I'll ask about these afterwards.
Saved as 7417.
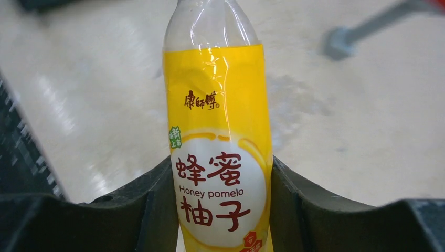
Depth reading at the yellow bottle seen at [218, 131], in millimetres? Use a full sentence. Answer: The distance between the camera and the yellow bottle seen at [218, 131] comes out to 96 millimetres.
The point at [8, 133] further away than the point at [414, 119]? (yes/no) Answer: No
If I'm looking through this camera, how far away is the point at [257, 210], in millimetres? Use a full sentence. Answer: The point at [257, 210] has a depth from the camera of 103 millimetres.
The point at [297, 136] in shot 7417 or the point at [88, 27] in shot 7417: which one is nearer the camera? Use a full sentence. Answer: Weighing the point at [297, 136] in shot 7417 against the point at [88, 27] in shot 7417 for camera distance, the nearer is the point at [88, 27] in shot 7417.
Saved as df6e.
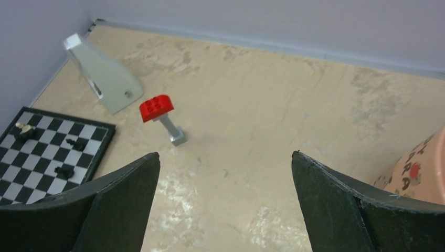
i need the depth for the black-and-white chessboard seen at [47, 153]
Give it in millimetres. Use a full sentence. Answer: The depth of the black-and-white chessboard seen at [47, 153] is 561 millimetres.
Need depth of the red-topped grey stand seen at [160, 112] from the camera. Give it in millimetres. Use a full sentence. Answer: Measured from the camera, the red-topped grey stand seen at [160, 112] is 421 millimetres away.
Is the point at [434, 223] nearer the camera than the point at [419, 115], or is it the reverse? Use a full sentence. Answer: In the comparison between the point at [434, 223] and the point at [419, 115], the closer to the camera is the point at [434, 223].
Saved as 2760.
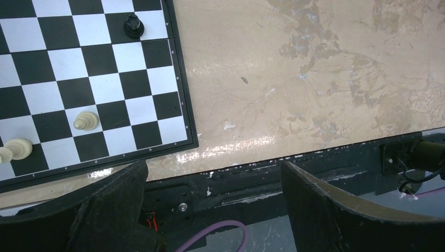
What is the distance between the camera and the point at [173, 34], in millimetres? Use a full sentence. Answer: Looking through the camera, the point at [173, 34] is about 304 millimetres away.
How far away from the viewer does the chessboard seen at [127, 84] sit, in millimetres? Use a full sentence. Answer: As far as I can tell, the chessboard seen at [127, 84] is 294 millimetres from the camera.
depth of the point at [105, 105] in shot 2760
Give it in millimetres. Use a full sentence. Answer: The range from the camera to the point at [105, 105] in shot 2760 is 289 millimetres.
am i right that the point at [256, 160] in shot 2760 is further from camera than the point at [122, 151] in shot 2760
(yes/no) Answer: Yes
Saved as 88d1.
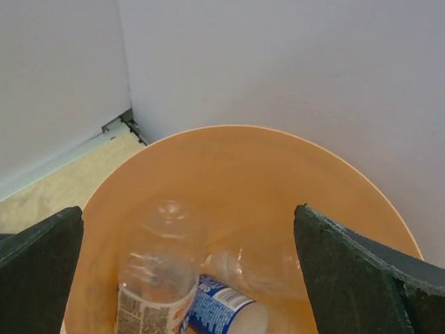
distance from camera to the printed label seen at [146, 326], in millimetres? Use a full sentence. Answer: Measured from the camera, the printed label seen at [146, 326] is 294 millimetres away.
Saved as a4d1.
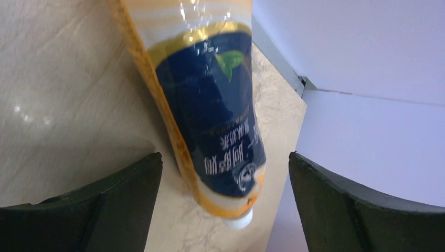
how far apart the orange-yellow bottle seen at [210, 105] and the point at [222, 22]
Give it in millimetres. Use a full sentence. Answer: The orange-yellow bottle seen at [210, 105] and the point at [222, 22] sit about 35 millimetres from each other.
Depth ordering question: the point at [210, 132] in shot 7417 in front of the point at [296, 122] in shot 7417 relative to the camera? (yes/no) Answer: Yes
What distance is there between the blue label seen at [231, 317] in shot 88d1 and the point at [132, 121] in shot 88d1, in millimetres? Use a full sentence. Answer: distance from the blue label seen at [231, 317] in shot 88d1 to the point at [132, 121] in shot 88d1 is roughly 413 millimetres
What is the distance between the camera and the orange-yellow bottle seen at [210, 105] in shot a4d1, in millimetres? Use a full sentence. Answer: Seen from the camera, the orange-yellow bottle seen at [210, 105] in shot a4d1 lies at a depth of 103 millimetres.
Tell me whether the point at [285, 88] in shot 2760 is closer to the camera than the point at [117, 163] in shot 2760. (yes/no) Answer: No
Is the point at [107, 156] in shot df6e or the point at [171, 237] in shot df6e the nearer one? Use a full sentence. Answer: Of the point at [107, 156] in shot df6e and the point at [171, 237] in shot df6e, the one in front from the camera's view is the point at [171, 237] in shot df6e.
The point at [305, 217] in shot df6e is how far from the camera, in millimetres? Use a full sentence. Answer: The point at [305, 217] in shot df6e is at a depth of 121 millimetres.
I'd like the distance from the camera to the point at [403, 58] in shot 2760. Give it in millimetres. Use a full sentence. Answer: From the lens, the point at [403, 58] in shot 2760 is about 467 millimetres away.
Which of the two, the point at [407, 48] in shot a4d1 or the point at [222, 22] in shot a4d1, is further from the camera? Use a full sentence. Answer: Between the point at [407, 48] in shot a4d1 and the point at [222, 22] in shot a4d1, the more distant from the lens is the point at [407, 48] in shot a4d1.
